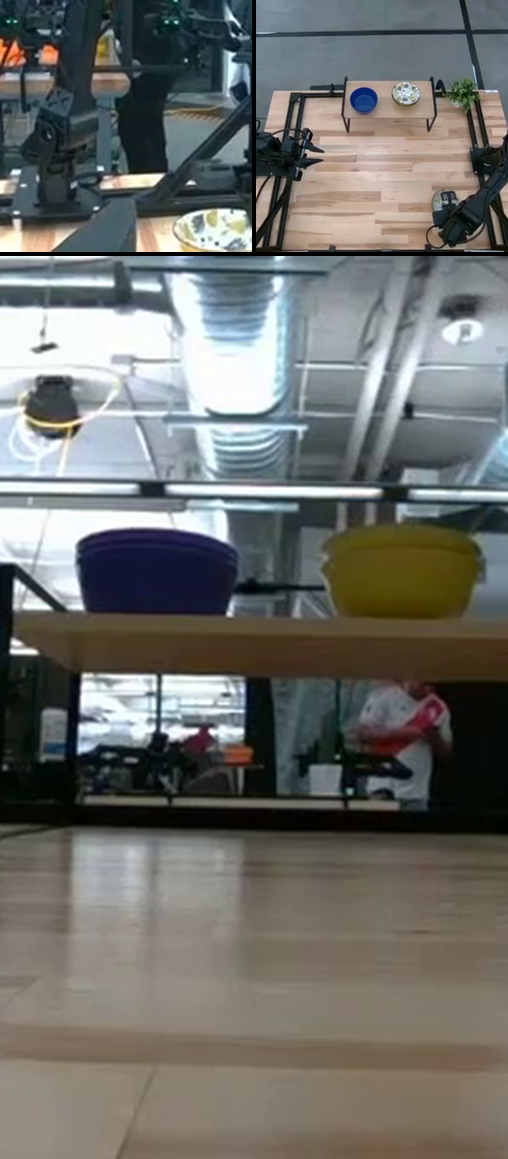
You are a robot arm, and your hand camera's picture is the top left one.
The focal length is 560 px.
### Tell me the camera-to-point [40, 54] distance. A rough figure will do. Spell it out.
Two thousand one hundred ninety millimetres

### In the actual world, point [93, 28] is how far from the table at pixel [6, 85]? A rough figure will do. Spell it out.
One thousand four hundred seventy-seven millimetres

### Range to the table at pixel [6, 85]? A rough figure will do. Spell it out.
Two thousand one hundred forty-eight millimetres

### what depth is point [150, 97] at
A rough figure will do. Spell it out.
Two thousand two hundred twenty-five millimetres

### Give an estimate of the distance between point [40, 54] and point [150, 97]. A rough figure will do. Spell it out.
Four hundred sixty-one millimetres

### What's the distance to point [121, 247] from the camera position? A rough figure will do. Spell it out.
Eighty-three millimetres

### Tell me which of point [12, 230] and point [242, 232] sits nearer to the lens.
Point [242, 232]

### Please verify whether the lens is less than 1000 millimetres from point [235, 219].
Yes

